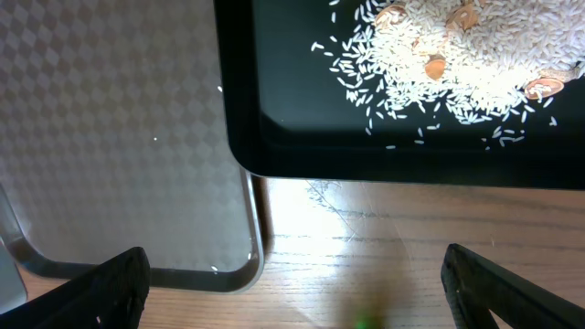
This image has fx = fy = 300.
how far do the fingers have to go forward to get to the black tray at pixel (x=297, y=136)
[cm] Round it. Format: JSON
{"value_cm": 14}
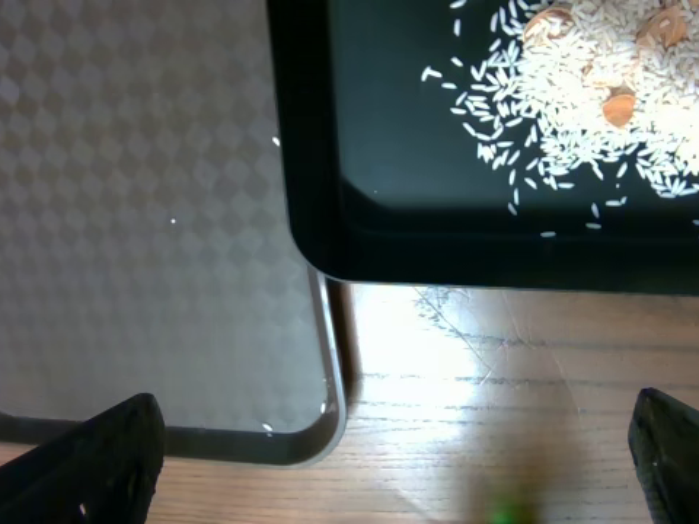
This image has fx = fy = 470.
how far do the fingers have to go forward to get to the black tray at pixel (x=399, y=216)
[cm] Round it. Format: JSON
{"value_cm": 14}
